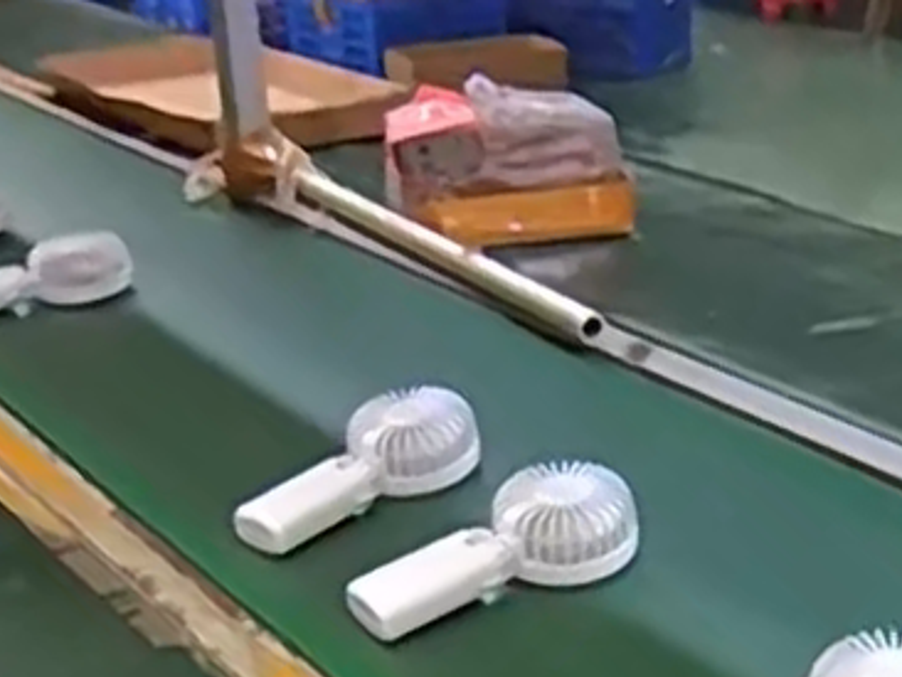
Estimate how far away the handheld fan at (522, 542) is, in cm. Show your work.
Opposite edges: (345, 588), (635, 501)
Actual size ~ 18.1 cm
Size in pixels = sqrt((635 - 345)**2 + (588 - 501)**2) = 303 px
Focal length ~ 1500 px
Distance = focal length * actual size / size in pixels = 1500 * 18.1 / 303 = 89.6 cm
